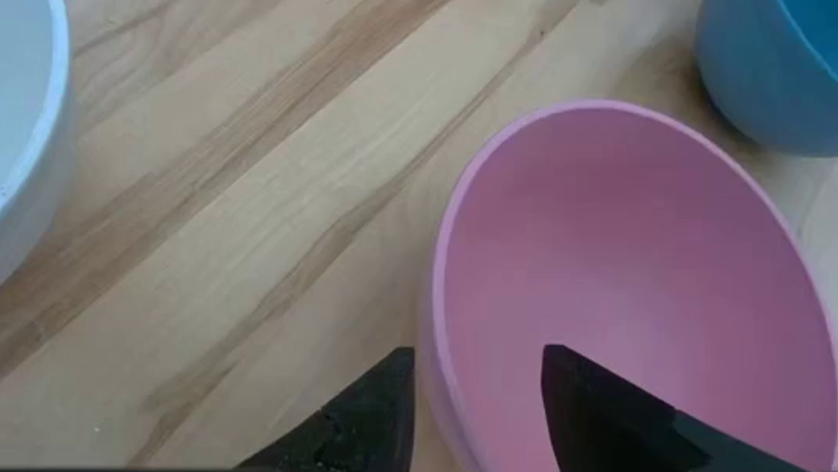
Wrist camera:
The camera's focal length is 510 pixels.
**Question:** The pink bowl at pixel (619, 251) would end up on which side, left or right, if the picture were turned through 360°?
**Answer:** right

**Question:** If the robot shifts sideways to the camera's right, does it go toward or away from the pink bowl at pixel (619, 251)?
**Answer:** toward

